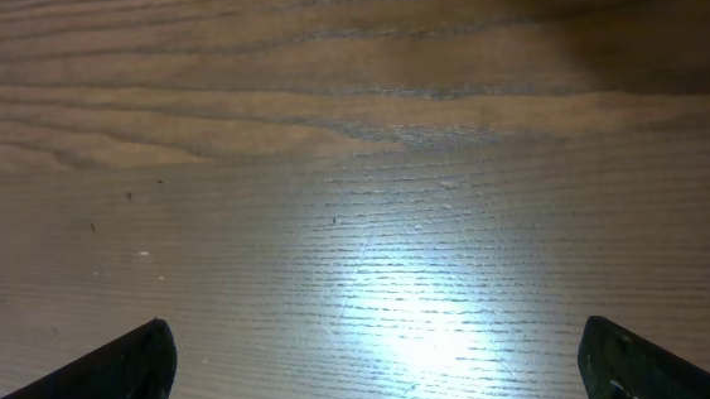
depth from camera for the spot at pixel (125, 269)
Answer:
25.4 centimetres.
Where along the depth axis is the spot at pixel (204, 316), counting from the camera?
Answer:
24.5 centimetres.
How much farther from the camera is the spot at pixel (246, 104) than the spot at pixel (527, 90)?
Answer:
3.8 centimetres.
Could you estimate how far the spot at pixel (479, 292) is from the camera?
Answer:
19.4 centimetres.
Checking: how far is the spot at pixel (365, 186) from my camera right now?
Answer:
19.8 centimetres.
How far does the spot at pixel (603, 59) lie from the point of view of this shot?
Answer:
15.7 centimetres.
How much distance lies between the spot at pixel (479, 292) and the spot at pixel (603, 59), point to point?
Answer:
11.2 centimetres.
